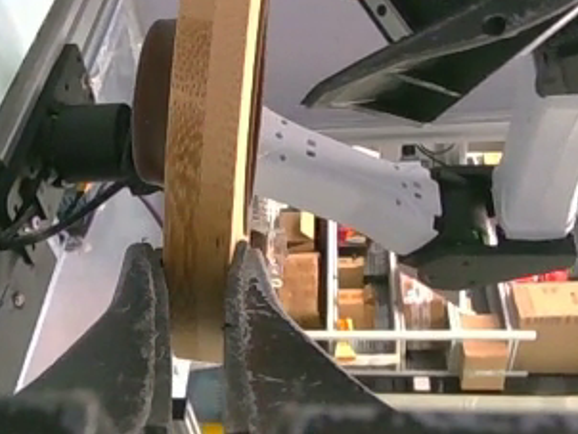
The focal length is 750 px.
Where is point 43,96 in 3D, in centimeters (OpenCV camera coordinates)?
(-19.1, -9.4, 56.3)

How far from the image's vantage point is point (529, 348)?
14.428 ft

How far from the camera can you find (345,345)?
4461mm

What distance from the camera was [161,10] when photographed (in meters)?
0.85

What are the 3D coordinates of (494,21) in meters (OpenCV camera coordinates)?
(0.083, -0.080, 0.309)

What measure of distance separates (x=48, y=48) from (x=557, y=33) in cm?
38.3

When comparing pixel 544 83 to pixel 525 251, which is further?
pixel 525 251

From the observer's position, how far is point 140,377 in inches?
3.24

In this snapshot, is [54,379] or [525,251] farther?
[525,251]

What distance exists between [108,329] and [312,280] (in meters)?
4.39

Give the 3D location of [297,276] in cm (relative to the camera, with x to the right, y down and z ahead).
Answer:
(4.3, 34.6, 446.8)

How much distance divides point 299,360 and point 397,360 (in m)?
4.53

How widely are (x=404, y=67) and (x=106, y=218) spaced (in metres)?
0.47

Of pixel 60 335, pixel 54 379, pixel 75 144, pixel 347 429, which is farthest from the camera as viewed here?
pixel 60 335

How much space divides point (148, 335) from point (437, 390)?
4.63 metres

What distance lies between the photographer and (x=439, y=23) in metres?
0.31

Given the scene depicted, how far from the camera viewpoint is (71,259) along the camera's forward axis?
0.63 m

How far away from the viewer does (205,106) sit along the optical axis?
0.12 meters

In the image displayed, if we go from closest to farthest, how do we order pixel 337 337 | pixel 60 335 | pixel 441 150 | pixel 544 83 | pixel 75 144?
pixel 544 83 < pixel 75 144 < pixel 60 335 < pixel 441 150 < pixel 337 337

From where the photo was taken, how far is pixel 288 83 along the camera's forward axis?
0.94 meters

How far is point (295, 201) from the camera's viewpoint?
0.59 m

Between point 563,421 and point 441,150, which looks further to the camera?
point 441,150

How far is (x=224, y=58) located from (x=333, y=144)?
47.2cm
